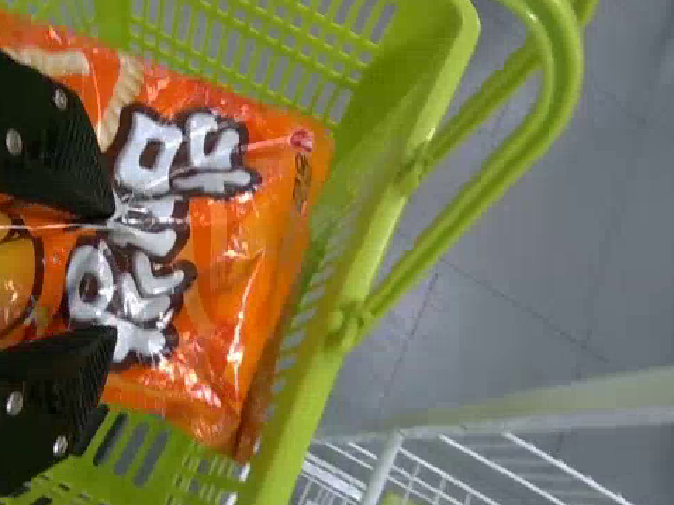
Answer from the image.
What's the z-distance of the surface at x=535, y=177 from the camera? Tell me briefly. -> Roughly 141.2cm from the viewpoint.
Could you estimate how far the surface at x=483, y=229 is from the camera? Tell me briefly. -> Looks like 130.8cm.
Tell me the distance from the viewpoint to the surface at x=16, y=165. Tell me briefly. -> Depth: 12.0cm.
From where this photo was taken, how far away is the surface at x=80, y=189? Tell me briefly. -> Roughly 14.3cm from the viewpoint.
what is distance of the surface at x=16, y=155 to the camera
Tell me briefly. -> Its depth is about 11.9cm.
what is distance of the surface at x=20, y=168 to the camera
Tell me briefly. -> The surface at x=20, y=168 sits about 12.2cm away.
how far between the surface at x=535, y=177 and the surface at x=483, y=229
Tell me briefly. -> About 23.0cm, straight-line.
